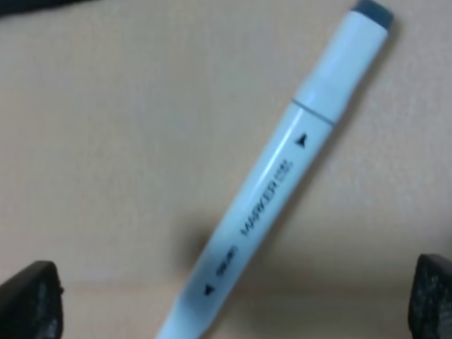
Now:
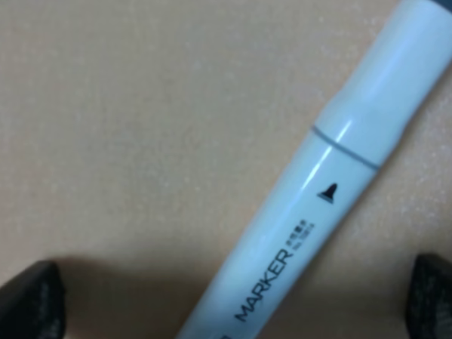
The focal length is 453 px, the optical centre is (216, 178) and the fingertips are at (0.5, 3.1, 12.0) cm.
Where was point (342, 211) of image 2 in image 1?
[311, 154]
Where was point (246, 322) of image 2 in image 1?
[248, 236]
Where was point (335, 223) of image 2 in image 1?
[307, 164]
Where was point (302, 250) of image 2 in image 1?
[285, 182]
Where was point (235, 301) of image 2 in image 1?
[240, 220]
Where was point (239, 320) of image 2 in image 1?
[243, 235]
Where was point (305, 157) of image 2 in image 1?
[286, 118]
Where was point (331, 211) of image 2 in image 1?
[304, 153]
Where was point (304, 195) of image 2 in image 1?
[285, 143]
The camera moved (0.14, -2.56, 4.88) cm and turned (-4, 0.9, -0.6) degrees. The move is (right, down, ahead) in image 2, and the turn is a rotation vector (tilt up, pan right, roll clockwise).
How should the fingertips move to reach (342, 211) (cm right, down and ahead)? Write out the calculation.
Match in image 1: (311, 154)
Lens distortion: small
Corrected for the turn = (311, 154) rotated by (4, -0.9, 0.6) degrees = (305, 123)
Disparity in y = 123 - 211 = -88 px
Pixels from centre = 123 - 178 = -55 px
Depth = (focal length * move down - pixels from centre * move ahead) / disparity = (453 * (-2.56) - (-55) * 4.88) / (-88) = (-1159.68 - (-268.4)) / (-88) = -891.28 / (-88) = 10.1 cm
Right of the camera = (x - centre x) * depth / focal length = (342 - 216) * 10.1 / 453 = 2.8 cm
Down from the camera = (y - centre y) * depth / focal length = (211 - 178) * 10.1 / 453 = 0.7 cm
From the fingertips = (right, down, depth) - fingertips = (2.8, 0.7, 10.1) - (0.5, 3.1, 12.0) = (2.3, -2.4, -1.9) cm
Would the fingertips close on that exact spot? no
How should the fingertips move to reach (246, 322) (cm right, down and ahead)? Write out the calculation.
Match in image 1: (248, 236)
Lens distortion: small
Corrected for the turn = (248, 236) rotated by (4, -0.9, 0.6) degrees = (240, 204)
Disparity in y = 204 - 322 = -118 px
Pixels from centre = 204 - 178 = 26 px
Depth = (focal length * move down - pixels from centre * move ahead) / disparity = (453 * (-2.56) - 26 * 4.88) / (-118) = (-1159.68 - 126.88) / (-118) = -1286.56 / (-118) = 10.9 cm
Right of the camera = (x - centre x) * depth / focal length = (246 - 216) * 10.9 / 453 = 0.7 cm
Down from the camera = (y - centre y) * depth / focal length = (322 - 178) * 10.9 / 453 = 3.5 cm
From the fingertips = (right, down, depth) - fingertips = (0.7, 3.5, 10.9) - (0.5, 3.1, 12.0) = (0.2, 0.4, -1.1) cm
Would the fingertips close on that exact spot? yes
